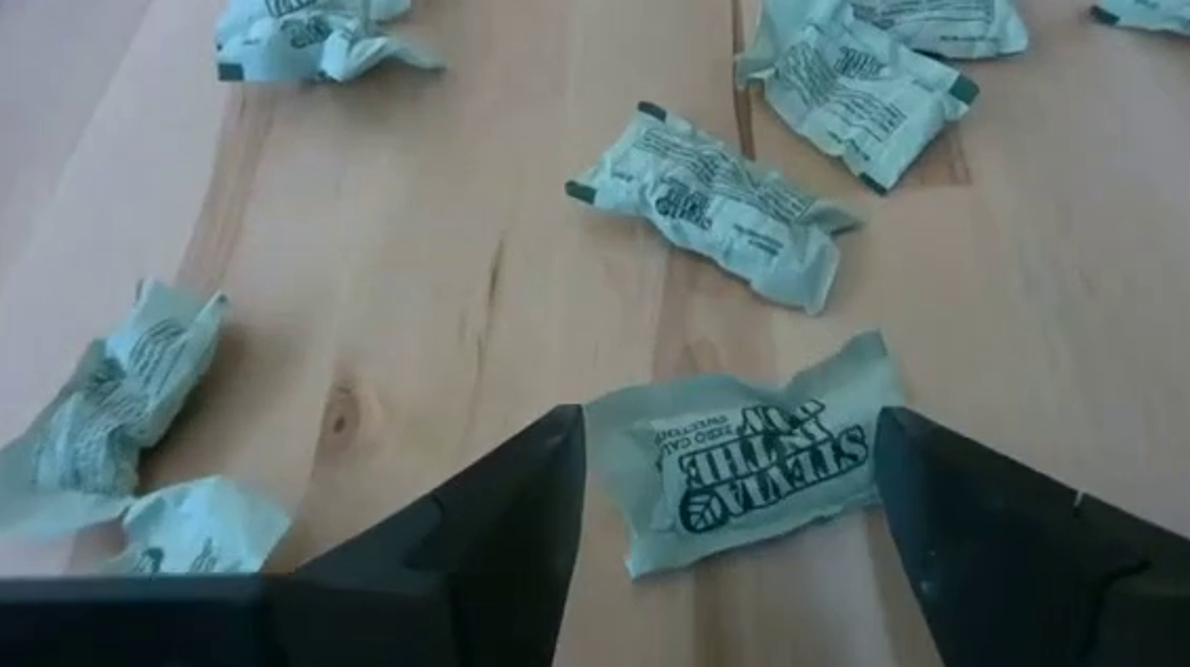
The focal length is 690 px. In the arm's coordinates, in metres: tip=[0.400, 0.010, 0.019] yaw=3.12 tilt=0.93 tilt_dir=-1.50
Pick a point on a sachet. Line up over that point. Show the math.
Sachet: pixel (647, 512)
Going straight down, the gripper lands at: (735, 446)
Offset right in the picture ~ -0.015 m
Offset up in the picture ~ -0.009 m
Picture right, in the arm's axes = (cos(yaw), sin(yaw)) = (cos(3.12), sin(3.12)) = (-1.000, 0.022)
Picture up, in the arm's axes = (-sin(yaw), cos(yaw)) = (-0.022, -1.000)
Move = offset right * picture right + offset up * picture up = -0.015 * (-1.000, 0.022) + (-0.009) * (-0.022, -1.000) = (0.015, 0.009) m
Goal = tip + move = (0.400, 0.010) + (0.015, 0.009) = (0.415, 0.019) m
Length of the move = sqrt(0.015**2 + 0.009**2) = 0.017 m
Already lined up (within 0.02 m)? 0.017 < 0.02, so yes
